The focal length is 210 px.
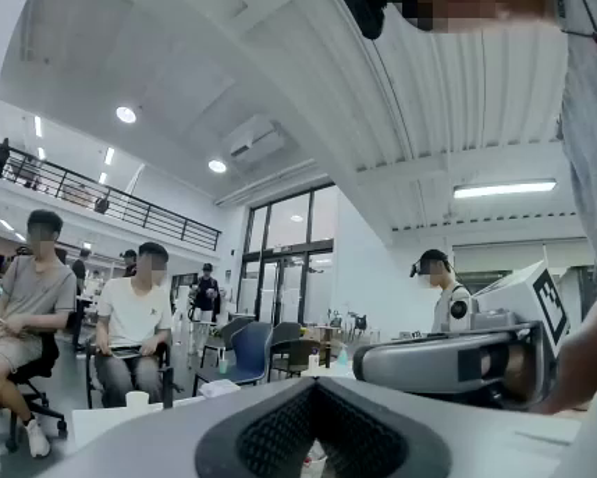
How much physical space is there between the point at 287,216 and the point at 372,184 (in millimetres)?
3992

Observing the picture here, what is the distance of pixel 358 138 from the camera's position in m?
1.971

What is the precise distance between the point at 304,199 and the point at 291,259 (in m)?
1.774

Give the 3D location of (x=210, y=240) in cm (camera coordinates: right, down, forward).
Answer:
(-302.6, -0.1, 707.1)

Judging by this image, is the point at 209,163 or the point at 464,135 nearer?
the point at 464,135

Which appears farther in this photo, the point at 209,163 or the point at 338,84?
the point at 209,163

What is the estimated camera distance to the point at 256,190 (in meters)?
6.627

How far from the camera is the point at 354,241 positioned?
4359mm

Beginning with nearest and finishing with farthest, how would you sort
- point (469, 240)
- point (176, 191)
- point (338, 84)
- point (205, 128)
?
point (338, 84) → point (469, 240) → point (205, 128) → point (176, 191)

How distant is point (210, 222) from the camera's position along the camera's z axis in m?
7.189

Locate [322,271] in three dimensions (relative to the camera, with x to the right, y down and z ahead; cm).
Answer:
(56.3, 76.2, 494.8)

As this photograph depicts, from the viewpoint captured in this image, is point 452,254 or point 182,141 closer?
point 452,254

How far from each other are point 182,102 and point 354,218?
16.425 feet

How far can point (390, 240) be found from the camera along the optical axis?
3725 millimetres

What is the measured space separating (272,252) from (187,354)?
362.4 centimetres

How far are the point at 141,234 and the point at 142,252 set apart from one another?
5.258m

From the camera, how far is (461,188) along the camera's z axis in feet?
6.236

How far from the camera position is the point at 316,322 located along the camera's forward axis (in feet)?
14.843

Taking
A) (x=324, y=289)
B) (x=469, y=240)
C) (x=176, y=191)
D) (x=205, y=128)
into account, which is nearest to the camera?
(x=469, y=240)

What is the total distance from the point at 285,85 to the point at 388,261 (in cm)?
339.1

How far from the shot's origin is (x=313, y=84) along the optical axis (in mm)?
1492

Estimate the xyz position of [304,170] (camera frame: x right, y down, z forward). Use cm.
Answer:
(13.8, -187.2, 572.2)

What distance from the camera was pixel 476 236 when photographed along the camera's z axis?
3.036m
